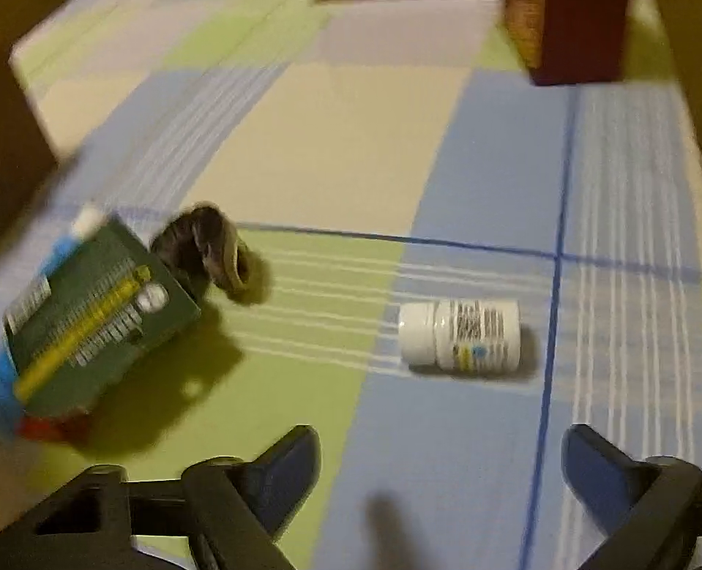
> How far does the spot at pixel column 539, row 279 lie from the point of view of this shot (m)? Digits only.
0.229
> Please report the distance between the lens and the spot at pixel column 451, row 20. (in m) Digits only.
0.385
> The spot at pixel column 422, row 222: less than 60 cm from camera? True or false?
True.
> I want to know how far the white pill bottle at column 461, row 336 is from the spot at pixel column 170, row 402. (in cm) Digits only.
13.0
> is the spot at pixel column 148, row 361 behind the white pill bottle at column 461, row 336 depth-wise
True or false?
True.
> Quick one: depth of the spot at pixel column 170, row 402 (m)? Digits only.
0.224
